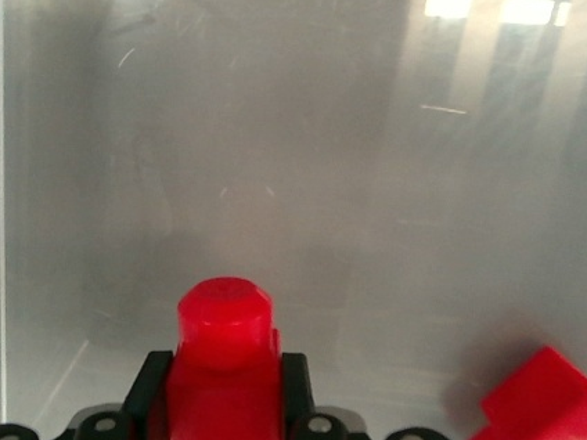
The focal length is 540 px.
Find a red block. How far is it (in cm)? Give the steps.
Position in the image: (224, 390)
Edges: (166, 387), (281, 387)
Apparent size = 281 - 166 = 115 px
Actual size ≈ 3.0 cm
Distance from the camera = focal length * actual size / apparent size = 540 * 3.0 / 115 = 14.1 cm
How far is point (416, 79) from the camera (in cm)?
17.5
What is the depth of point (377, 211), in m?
0.188
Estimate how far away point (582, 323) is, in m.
0.197
